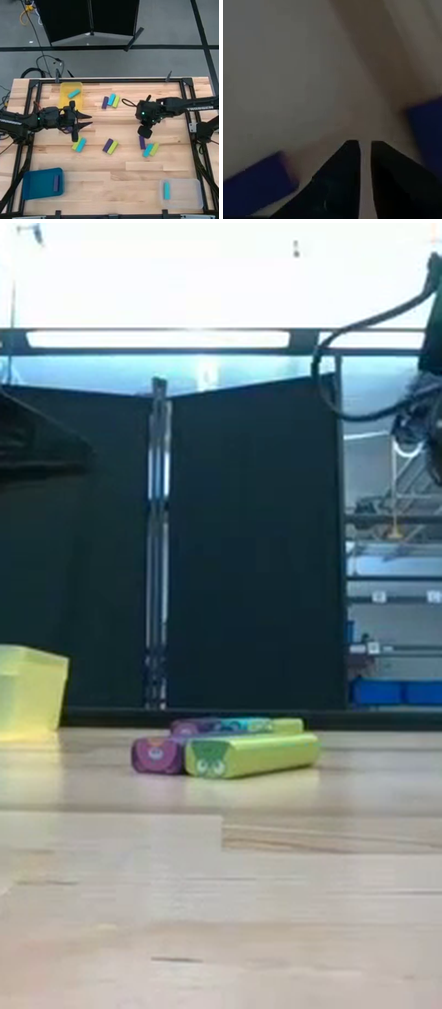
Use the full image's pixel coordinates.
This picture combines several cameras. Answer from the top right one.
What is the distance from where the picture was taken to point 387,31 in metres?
0.18

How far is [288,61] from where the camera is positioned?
18.0 centimetres

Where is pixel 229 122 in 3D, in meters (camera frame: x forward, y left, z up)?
(0.183, 0.063, -0.008)

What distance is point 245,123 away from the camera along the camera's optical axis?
0.599ft

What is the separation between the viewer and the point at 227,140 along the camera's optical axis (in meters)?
0.18

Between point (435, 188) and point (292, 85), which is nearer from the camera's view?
point (435, 188)

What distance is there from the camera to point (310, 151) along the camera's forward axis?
0.18 m

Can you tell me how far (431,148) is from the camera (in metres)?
0.16

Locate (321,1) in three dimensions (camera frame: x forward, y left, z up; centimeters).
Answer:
(17.8, 0.7, 6.4)

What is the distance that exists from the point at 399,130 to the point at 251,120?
0.09 meters

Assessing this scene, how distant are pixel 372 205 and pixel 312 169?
0.04 metres

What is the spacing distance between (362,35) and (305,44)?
34 mm

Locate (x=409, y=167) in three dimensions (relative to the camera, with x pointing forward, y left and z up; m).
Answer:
(0.082, -0.021, -0.016)

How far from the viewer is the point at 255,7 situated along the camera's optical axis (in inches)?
7.09

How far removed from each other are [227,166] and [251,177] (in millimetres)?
23

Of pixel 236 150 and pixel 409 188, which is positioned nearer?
pixel 409 188

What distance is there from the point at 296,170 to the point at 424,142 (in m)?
0.08

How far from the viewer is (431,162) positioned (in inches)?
6.43

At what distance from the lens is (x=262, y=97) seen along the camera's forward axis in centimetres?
18.1

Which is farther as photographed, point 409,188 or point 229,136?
point 229,136

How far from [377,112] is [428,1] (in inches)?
2.83
